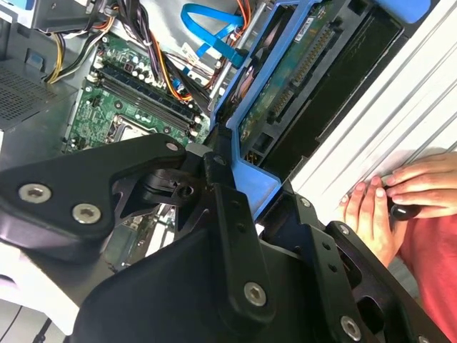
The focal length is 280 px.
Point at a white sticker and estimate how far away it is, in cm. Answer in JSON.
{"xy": [186, 49], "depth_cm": 32.4}
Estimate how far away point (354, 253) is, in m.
0.110
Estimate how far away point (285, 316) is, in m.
0.071
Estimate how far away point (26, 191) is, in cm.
6.5
